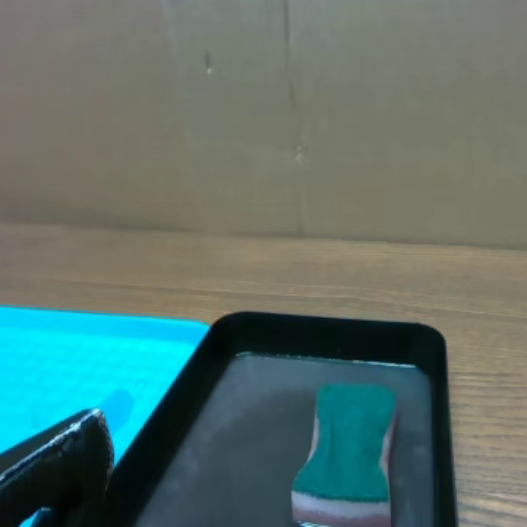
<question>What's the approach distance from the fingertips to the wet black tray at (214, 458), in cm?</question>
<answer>15.7 cm</answer>
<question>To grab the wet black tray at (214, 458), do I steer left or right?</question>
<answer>Left</answer>
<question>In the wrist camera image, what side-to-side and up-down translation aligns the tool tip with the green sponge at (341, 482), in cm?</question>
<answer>Right 0.3 cm, down 15.0 cm</answer>
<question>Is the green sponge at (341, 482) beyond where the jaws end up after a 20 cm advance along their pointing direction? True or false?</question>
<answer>False</answer>
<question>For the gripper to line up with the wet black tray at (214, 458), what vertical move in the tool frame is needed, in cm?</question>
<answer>Down 17.6 cm</answer>
